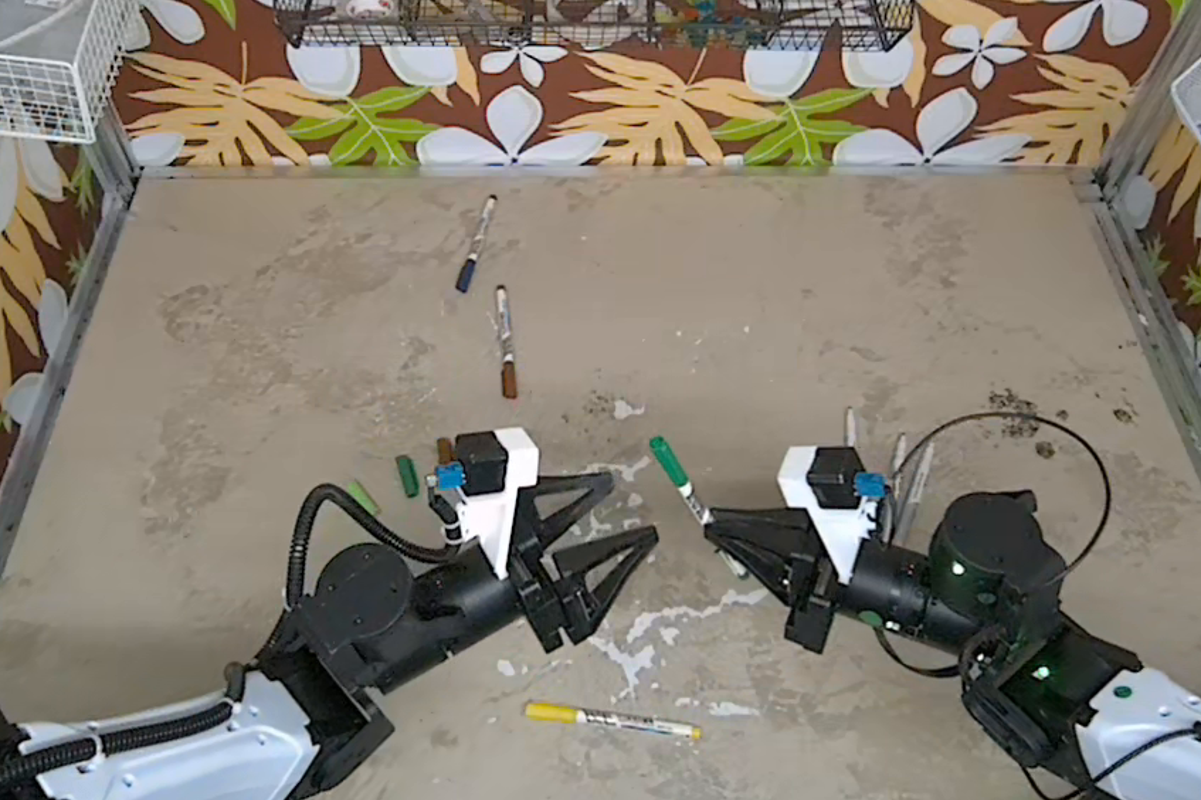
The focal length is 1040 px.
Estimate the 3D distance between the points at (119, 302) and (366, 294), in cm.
26.8
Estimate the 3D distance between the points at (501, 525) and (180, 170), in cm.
79.3
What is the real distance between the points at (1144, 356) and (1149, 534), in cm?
21.4
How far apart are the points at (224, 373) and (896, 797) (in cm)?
72.0
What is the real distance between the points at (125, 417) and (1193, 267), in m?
1.13
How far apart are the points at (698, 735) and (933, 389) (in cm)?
42.6
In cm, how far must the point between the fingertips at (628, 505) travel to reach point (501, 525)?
11.0
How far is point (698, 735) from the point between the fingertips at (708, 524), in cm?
20.2
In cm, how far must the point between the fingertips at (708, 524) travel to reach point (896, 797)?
27.8
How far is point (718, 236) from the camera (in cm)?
117.5
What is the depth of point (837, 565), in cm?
67.8
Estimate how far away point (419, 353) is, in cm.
107.2
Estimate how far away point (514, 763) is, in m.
0.83
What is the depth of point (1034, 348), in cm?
107.6
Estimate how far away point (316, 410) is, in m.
1.03
